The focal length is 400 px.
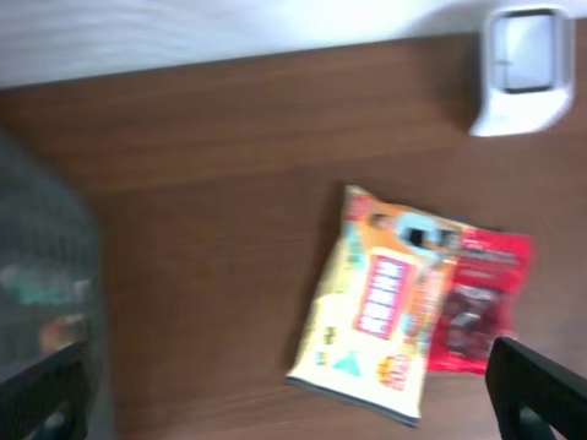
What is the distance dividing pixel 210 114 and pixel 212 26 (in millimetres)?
100

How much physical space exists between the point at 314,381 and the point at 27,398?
1.247ft

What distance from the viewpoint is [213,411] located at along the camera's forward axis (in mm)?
426

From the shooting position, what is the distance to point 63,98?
496 mm

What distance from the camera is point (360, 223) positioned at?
433mm

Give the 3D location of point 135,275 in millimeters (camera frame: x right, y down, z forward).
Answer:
(-181, 63, 454)

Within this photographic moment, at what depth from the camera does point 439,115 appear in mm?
495

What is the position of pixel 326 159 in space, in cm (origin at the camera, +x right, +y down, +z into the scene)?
(4.0, -7.3, 48.3)

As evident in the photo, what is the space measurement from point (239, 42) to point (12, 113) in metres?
0.295

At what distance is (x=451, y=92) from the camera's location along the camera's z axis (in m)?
0.501

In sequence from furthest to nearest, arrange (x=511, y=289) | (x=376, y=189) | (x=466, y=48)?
(x=466, y=48) > (x=376, y=189) > (x=511, y=289)

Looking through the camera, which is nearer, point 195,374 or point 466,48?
point 195,374

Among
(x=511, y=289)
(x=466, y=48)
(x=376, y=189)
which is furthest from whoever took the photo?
(x=466, y=48)

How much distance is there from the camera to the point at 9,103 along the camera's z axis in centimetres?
49.4

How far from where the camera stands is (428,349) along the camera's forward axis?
1.347 ft

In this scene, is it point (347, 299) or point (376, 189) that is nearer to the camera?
point (347, 299)

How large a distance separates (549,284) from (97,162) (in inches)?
21.76

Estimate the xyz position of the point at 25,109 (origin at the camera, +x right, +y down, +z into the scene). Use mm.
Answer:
(-334, -137, 492)

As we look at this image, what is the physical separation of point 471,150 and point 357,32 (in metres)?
0.204

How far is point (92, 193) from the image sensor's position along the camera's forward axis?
47.3cm

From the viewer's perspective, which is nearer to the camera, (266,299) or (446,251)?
(446,251)

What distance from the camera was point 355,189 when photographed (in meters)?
0.453

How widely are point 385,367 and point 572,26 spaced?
505mm
